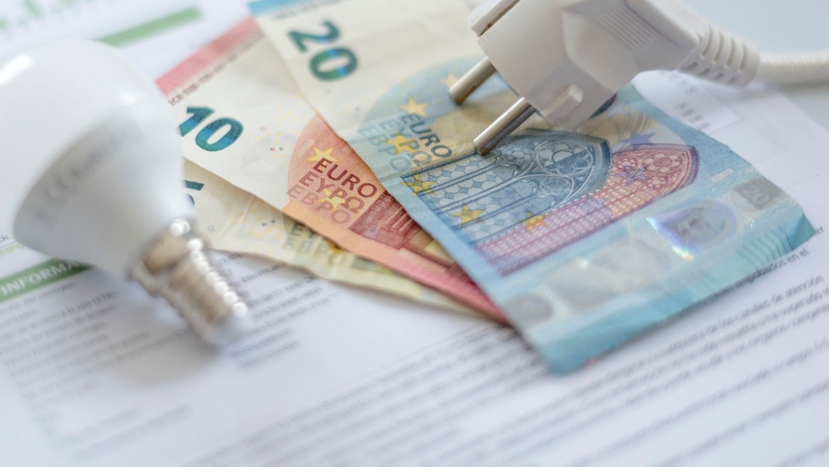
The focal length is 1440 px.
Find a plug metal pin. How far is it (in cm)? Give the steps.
Position in the image: (503, 126)
Edge pixels: (476, 149), (529, 103)
Apparent size = √((529 − 476)² + (149 − 103)²) = 70 px
Physical size ≈ 1.6 cm
Depth = focal length × physical size / apparent size = 1440 × 1.6 / 70 = 32.9 cm
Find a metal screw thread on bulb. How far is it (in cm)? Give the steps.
Position in the image: (192, 284)
Edge pixels: (155, 238), (237, 337)
Apparent size = √((237 − 155)² + (337 − 238)²) = 129 px
Physical size ≈ 2.6 cm
Depth = focal length × physical size / apparent size = 1440 × 2.6 / 129 = 29.0 cm
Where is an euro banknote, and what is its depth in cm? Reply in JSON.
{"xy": [540, 182], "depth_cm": 32.8}
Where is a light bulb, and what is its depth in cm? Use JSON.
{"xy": [95, 176], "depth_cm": 28.6}
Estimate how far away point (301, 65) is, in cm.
36.1
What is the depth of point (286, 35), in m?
0.37
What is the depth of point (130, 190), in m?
0.29
